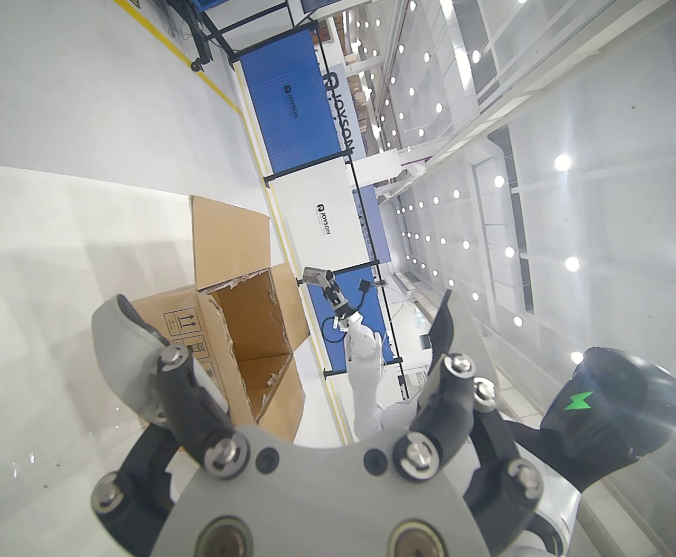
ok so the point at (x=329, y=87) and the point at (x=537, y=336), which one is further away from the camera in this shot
the point at (x=537, y=336)
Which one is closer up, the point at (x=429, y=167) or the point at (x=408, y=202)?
the point at (x=429, y=167)
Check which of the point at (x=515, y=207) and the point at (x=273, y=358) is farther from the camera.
the point at (x=515, y=207)
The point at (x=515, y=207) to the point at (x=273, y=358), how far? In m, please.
around 5.73 metres
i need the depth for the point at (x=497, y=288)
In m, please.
around 5.44 metres
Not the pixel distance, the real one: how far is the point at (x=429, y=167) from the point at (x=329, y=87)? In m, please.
around 4.32 metres
